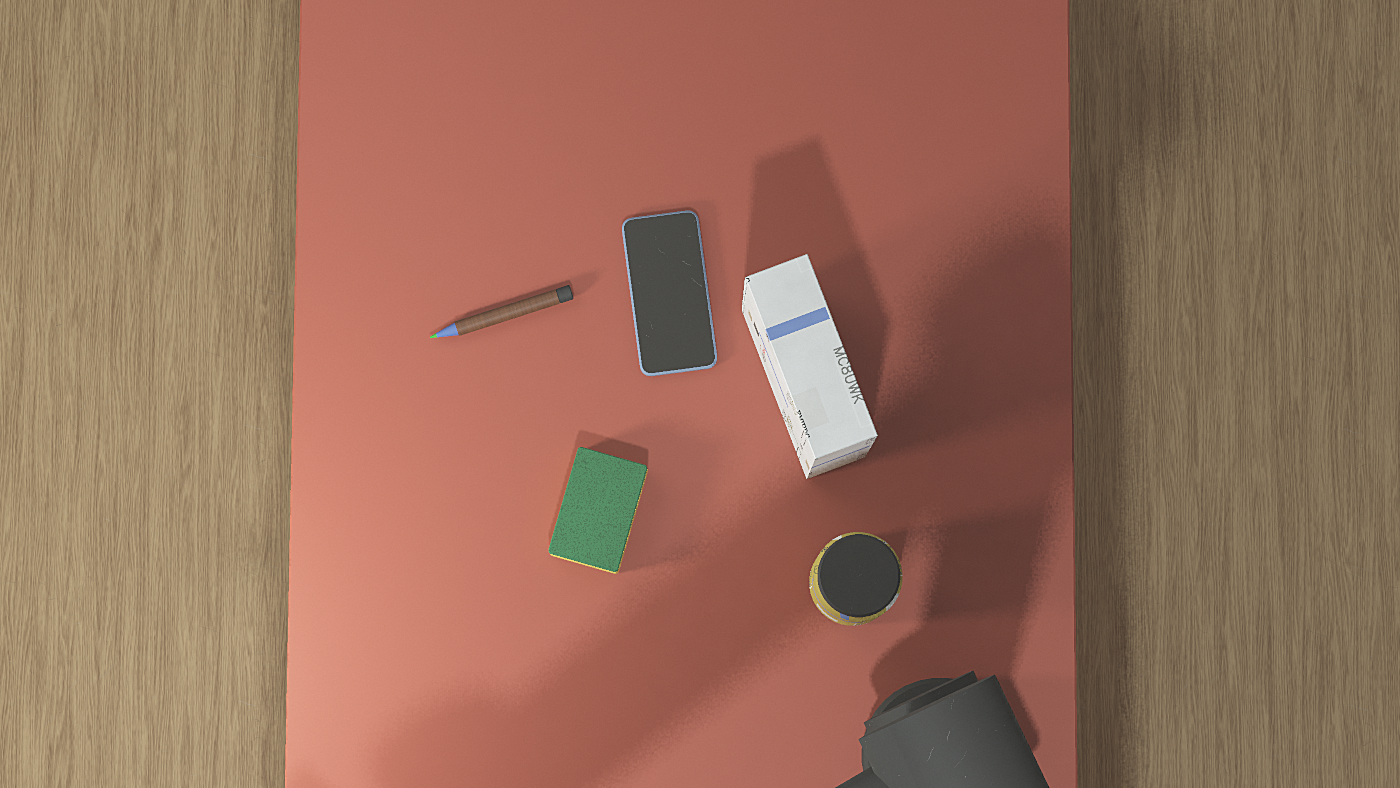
Query: What's the camera depth reading for the sponge @ column 598, row 510, in feet? Leave out the unit.
Result: 8.8
Query: How far is the spot at column 537, row 219 located from the jar @ column 855, row 578, in feet? Leave out the unit.
Result: 1.5
Query: Could you estimate how far the phone @ column 669, row 293 is from the camera, in feet? Leave out the unit.
Result: 9.0
Query: the depth at the marker @ column 507, row 312, in feet? Leave out the unit.
Result: 8.9
Query: Need depth of the jar @ column 855, row 578 from the camera. (in feet) Leave out the unit.
Result: 8.5
Query: Please tell me the depth of the spot at column 537, row 219 as seen from the camera. (in feet) Leave out the unit.
Result: 9.0
Query: Could you estimate how far the spot at column 701, row 263 is from the camera, in feet? Leave out the unit.
Result: 9.0
